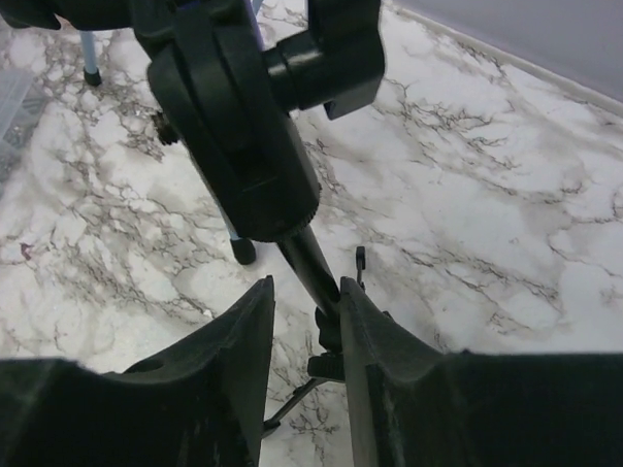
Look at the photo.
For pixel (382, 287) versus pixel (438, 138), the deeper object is pixel (438, 138).
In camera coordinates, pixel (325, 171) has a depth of 40 cm.
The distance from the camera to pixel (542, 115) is 38 cm.
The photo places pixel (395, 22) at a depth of 48 cm.
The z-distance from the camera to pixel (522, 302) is 31 cm.
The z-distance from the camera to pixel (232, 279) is 37 cm.
